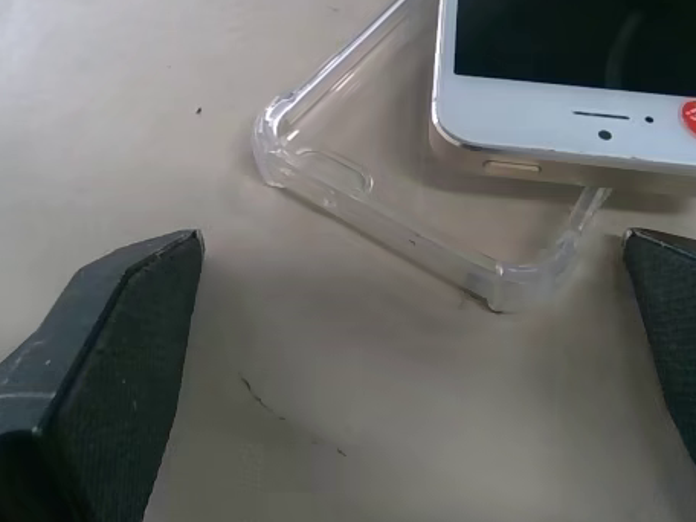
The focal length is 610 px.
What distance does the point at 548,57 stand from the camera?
0.106 metres

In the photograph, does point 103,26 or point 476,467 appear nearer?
point 476,467

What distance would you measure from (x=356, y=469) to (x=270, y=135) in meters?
0.061

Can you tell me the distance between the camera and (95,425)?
6.3 cm

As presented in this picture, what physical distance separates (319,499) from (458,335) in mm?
32

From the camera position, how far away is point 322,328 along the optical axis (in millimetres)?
98

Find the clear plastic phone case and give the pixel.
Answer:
[376, 186]

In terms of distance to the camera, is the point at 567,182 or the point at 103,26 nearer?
the point at 567,182

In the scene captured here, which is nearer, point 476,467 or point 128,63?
point 476,467

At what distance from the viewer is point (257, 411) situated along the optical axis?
0.300 feet

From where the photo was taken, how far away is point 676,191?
3.86 inches

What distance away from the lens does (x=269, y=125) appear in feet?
0.372

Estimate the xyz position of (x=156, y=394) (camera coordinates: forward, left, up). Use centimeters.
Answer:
(7.9, 2.5, -1.7)

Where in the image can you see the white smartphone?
(582, 12)

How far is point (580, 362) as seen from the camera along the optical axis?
0.309 feet

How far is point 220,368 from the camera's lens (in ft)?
0.312

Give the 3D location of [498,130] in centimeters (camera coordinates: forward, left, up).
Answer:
(9.7, -2.5, 2.1)

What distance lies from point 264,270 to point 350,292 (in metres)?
0.015
